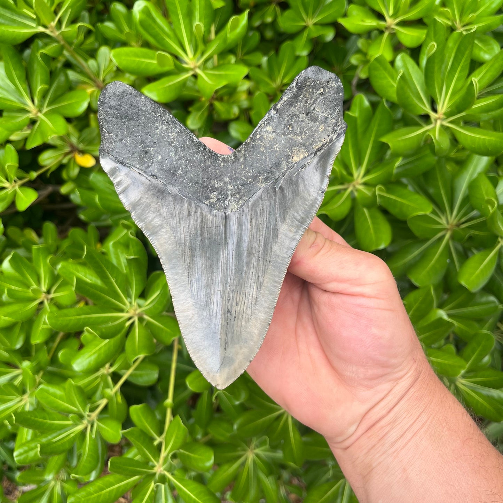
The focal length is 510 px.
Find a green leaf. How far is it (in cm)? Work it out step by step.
Location: (82, 317)
Opposite edges: (47, 321), (126, 315)
Apparent size = sqrt((126 - 47)**2 + (321 - 315)**2) = 79 px
Physical size ~ 5.0 cm
Distance from the camera = focal length * physical size / apparent size = 510 * 5.0 / 79 = 32.3 cm
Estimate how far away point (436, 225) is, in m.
0.342
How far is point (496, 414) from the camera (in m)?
0.331
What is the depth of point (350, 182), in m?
0.344
